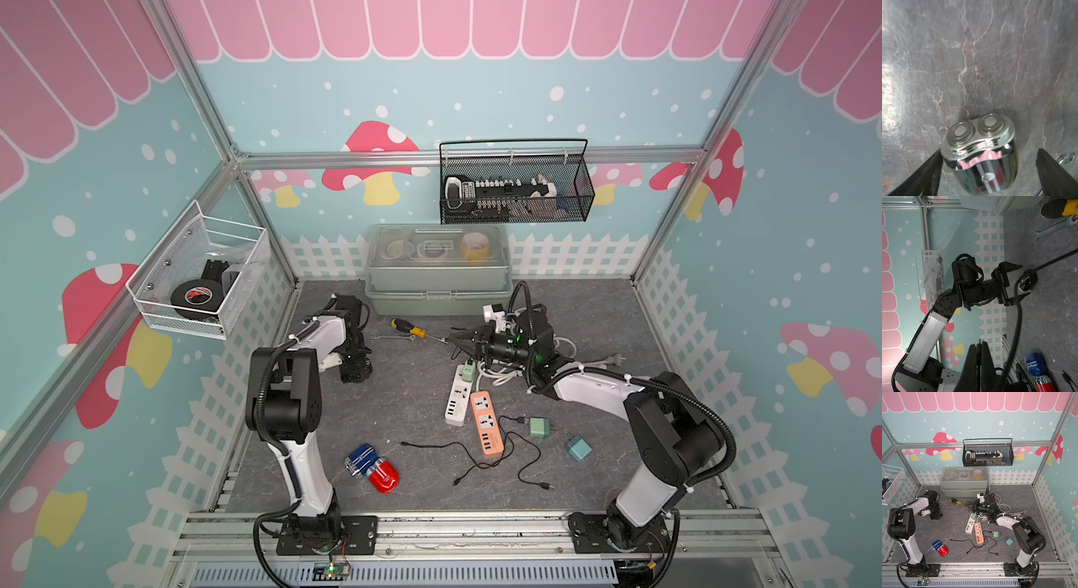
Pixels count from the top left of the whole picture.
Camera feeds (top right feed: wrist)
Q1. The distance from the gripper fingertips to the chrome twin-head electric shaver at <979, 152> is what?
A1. 26 millimetres

